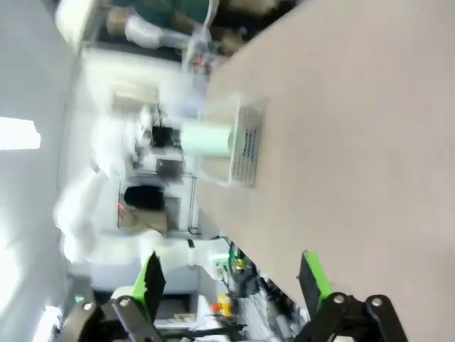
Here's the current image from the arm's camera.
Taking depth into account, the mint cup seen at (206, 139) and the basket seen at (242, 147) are 0.091 metres apart.
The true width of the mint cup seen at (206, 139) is 0.078 metres.
